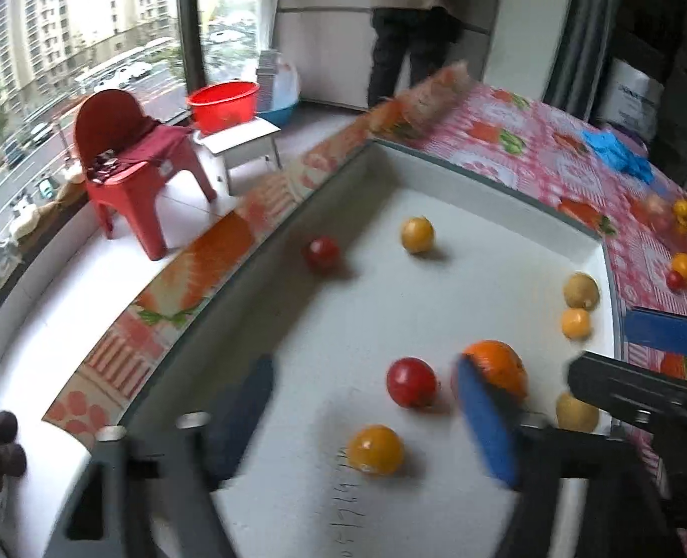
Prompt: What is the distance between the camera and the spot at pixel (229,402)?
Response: 8 centimeters

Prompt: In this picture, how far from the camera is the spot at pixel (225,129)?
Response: 117 centimeters

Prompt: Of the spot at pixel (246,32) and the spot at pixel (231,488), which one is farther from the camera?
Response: the spot at pixel (246,32)

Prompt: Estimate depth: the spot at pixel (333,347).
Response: 16 centimeters

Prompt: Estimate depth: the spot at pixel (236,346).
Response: 16 centimeters

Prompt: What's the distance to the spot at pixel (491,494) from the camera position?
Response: 11 centimeters

